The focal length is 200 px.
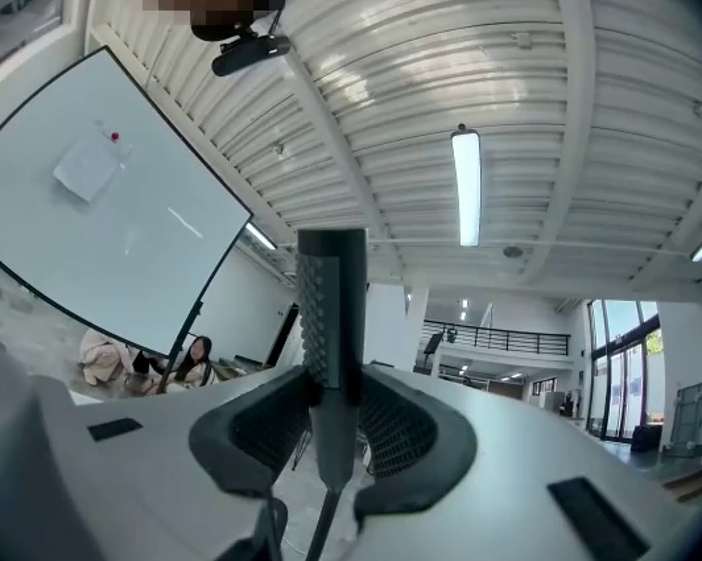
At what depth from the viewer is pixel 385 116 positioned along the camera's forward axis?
135.7 centimetres

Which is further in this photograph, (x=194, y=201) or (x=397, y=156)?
(x=397, y=156)

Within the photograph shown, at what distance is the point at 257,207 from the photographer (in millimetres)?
2931

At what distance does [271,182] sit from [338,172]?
108.5cm

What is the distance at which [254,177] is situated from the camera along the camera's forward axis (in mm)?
2437

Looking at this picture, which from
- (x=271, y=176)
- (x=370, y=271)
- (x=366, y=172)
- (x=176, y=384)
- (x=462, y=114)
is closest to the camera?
(x=462, y=114)

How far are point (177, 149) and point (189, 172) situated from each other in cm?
12.4

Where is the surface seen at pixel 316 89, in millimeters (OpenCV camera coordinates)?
(-264, -1587, 1230)

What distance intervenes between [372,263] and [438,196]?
72.61 inches

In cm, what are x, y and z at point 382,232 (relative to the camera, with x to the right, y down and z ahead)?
(40.4, -61.0, 251.9)

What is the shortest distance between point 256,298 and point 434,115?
15.754 feet

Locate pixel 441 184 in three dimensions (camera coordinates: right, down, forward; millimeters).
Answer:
(912, -943, 1780)

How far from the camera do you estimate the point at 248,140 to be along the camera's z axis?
187.1 centimetres

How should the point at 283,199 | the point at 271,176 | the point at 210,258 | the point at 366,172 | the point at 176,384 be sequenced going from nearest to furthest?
the point at 210,258, the point at 176,384, the point at 366,172, the point at 271,176, the point at 283,199

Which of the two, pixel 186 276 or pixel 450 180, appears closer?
pixel 186 276

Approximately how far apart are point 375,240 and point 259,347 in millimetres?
4009

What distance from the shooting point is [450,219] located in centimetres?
215.2

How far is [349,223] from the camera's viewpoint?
110.89 inches

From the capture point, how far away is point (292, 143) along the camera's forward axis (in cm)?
181.6

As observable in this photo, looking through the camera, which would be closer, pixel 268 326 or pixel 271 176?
pixel 271 176

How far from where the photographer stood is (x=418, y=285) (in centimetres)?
311.7

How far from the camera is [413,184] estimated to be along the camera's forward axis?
74.64 inches

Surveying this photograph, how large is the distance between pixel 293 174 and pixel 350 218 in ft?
3.155
